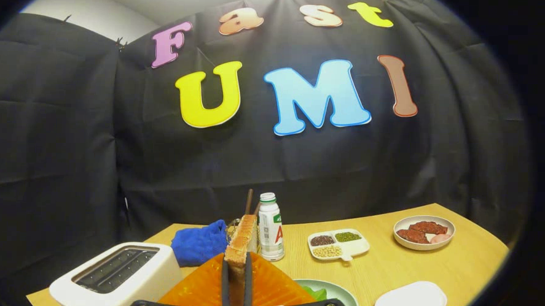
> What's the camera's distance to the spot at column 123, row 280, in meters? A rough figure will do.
Close to 0.14 m.
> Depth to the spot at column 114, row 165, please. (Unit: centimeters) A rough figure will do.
81 cm or so.
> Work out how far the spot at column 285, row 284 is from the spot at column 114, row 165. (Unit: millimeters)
About 1099 mm apart.
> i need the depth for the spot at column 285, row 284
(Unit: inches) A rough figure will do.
The camera is 3 in from the spot at column 285, row 284.
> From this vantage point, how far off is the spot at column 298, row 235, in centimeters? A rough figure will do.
It's about 59 cm away.
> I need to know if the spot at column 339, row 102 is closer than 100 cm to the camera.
yes
